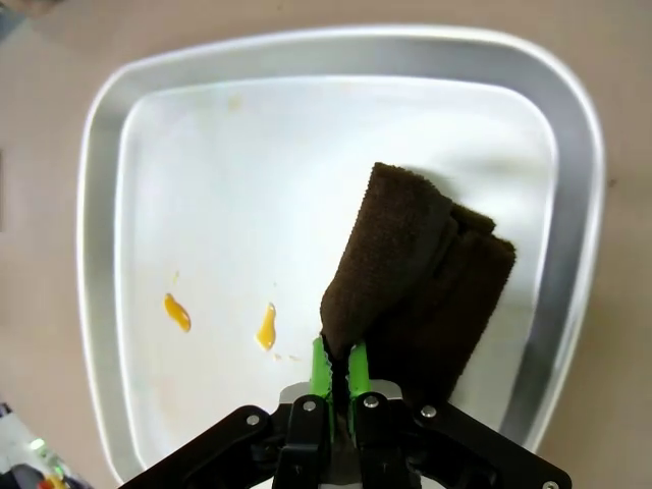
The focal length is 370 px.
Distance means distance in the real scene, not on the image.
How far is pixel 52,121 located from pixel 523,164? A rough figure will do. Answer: 0.38m
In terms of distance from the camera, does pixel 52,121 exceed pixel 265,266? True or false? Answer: true
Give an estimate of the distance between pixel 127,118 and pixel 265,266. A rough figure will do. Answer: 0.15m
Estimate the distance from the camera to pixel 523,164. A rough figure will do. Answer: 0.15m
